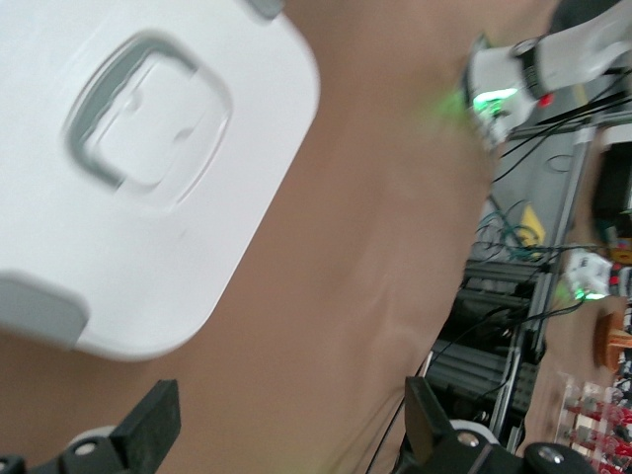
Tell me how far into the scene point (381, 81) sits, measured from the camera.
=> 0.703 metres
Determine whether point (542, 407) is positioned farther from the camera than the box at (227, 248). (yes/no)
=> yes
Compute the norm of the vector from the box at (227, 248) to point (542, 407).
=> 1.271 metres
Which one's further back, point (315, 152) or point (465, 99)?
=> point (465, 99)
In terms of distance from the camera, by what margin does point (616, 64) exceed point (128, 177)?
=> 0.534 metres
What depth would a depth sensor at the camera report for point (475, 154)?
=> 0.947 metres
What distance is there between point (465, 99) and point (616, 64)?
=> 0.309 metres
